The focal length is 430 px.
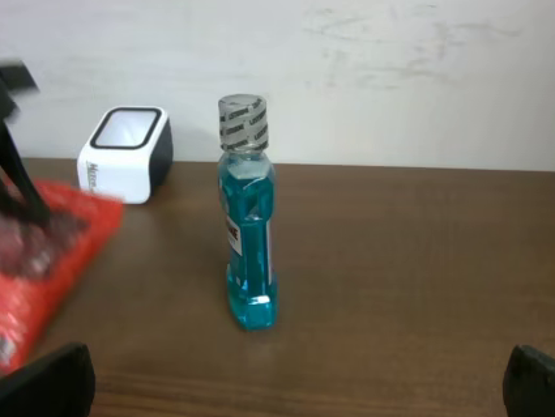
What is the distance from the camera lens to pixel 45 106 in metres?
0.64

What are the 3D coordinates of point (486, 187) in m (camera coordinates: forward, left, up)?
(0.554, -0.280, 0.028)

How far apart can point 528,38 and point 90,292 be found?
57.4 centimetres

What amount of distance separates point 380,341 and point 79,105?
546 mm

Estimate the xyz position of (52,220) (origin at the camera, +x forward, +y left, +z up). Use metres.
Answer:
(0.334, 0.173, -0.009)

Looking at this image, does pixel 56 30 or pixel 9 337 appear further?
pixel 56 30

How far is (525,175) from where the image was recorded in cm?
58.0

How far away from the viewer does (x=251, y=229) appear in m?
0.29

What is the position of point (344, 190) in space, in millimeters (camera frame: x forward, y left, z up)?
(556, -88, 24)

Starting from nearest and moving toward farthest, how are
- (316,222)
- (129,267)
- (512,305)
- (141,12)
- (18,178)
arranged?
(18,178)
(512,305)
(129,267)
(316,222)
(141,12)

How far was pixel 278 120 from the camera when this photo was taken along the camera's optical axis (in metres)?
0.61

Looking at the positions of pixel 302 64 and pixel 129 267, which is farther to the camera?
pixel 302 64

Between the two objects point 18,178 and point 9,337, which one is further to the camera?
point 18,178

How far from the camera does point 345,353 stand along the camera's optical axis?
1.034 ft

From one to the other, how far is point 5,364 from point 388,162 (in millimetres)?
507

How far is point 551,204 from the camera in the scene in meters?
0.51

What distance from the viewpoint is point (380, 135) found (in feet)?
1.97

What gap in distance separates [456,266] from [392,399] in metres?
0.17

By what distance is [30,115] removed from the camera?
25.65 inches

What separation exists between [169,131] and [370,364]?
413 millimetres

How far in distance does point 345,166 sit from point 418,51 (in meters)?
0.18

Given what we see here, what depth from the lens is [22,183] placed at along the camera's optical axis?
1.052 feet

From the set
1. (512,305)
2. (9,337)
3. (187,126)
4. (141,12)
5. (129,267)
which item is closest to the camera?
(9,337)
